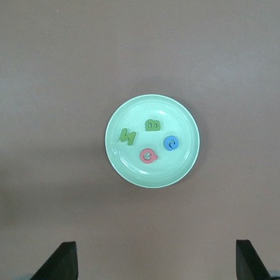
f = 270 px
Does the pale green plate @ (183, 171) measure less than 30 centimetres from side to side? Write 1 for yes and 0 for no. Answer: 1
